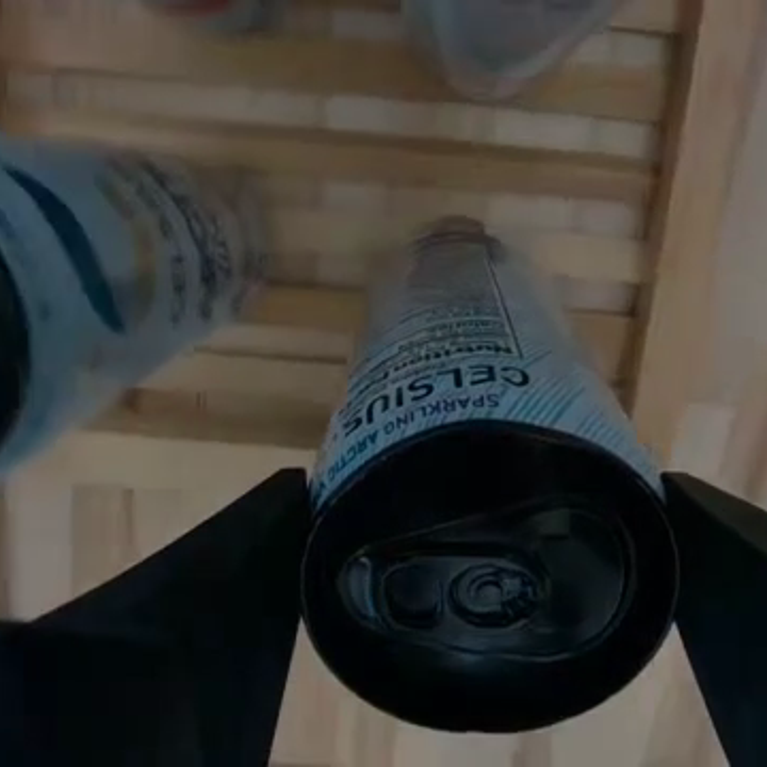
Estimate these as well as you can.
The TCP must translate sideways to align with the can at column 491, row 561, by 0.3 centimetres to the left.
